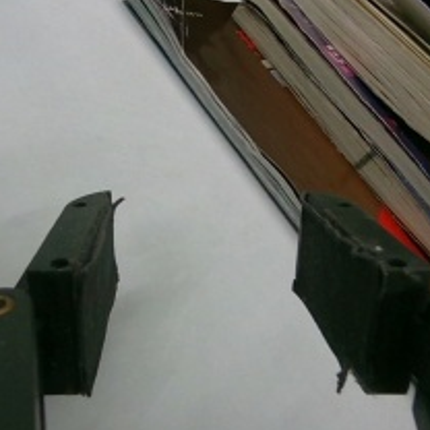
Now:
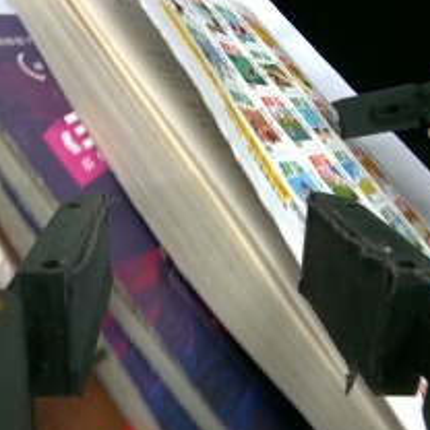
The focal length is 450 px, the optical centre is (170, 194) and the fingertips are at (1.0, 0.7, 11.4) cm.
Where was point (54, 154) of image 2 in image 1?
[329, 61]
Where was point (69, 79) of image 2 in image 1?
[329, 27]
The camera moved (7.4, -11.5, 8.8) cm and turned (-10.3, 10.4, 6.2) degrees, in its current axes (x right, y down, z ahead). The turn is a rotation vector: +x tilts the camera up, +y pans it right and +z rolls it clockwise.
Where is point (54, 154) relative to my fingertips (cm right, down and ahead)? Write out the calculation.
Match in image 1: (329, 61)
Lens distortion: small
With the camera's turn undone = (329, 61) rotated by (10.3, -10.4, -6.2) degrees = (230, -38)
Disparity in y = -38 − 154 = -192 px
Pixels from centre = -38 − 194 = -232 px
Depth = (focal length × move down − pixels from centre × move ahead) ÷ disparity = (450 × (-11.5) − (-232) × 8.8) ÷ (-192) = (-5175 − (-2041.6)) ÷ (-192) = -3133.4 ÷ (-192) = 16.3 cm
Right of the camera = (x − centre x) × depth ÷ focal length = (54 − 170) × 16.3 ÷ 450 = -4.2 cm
Down from the camera = (y − centre y) × depth ÷ focal length = (154 − 194) × 16.3 ÷ 450 = -1.4 cm
From the fingertips = (right, down, depth) − fingertips = (-4.2, -1.4, 16.3) − (1.0, 0.7, 11.4) = (-5.2, -2.1, 4.9) cm
Between the fingers? no
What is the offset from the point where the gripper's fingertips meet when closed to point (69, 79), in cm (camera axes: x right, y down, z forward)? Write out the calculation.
Match in image 1: (329, 27)
Lens distortion: small
With the camera's turn undone = (329, 27) rotated by (10.3, -10.4, -6.2) degrees = (228, -76)
Disparity in x = 228 − 69 = 159 px
Pixels from centre = 228 − 170 = 58 px
Depth = (focal length × move right − pixels from centre × move ahead) ÷ disparity = (450 × 7.4 − 58 × 8.8) ÷ 159 = (3330 − 510.4) ÷ 159 = 2819.6 ÷ 159 = 17.7 cm
Right of the camera = (x − centre x) × depth ÷ focal length = (69 − 170) × 17.7 ÷ 450 = -4.0 cm
Down from the camera = (y − centre y) × depth ÷ focal length = (79 − 194) × 17.7 ÷ 450 = -4.5 cm
From the fingertips = (right, down, depth) − fingertips = (-4.0, -4.5, 17.7) − (1.0, 0.7, 11.4) = (-5.0, -5.2, 6.3) cm
Between the fingers? no
